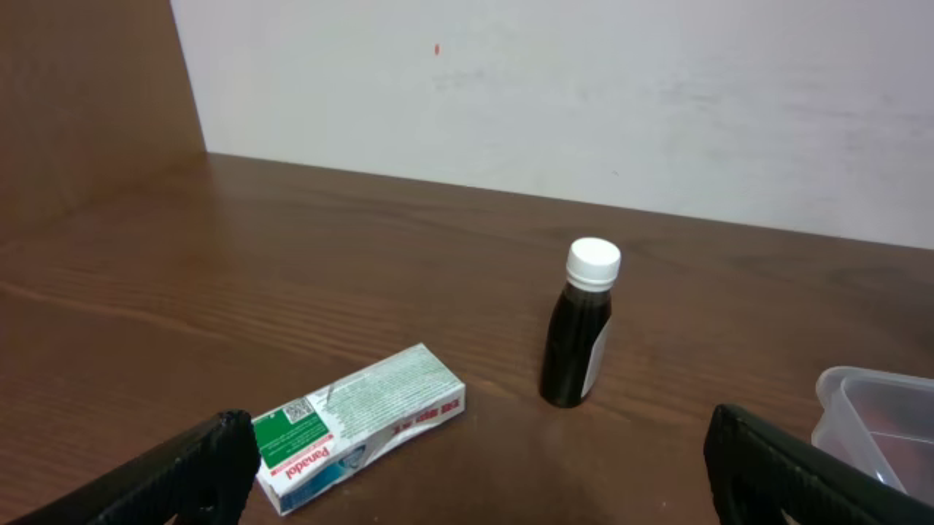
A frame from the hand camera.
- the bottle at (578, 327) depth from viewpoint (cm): 28.7
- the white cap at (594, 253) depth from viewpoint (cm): 27.3
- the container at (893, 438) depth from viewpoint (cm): 22.4
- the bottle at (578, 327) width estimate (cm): 3.4
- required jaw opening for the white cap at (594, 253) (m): 0.029
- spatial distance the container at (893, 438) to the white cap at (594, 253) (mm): 165
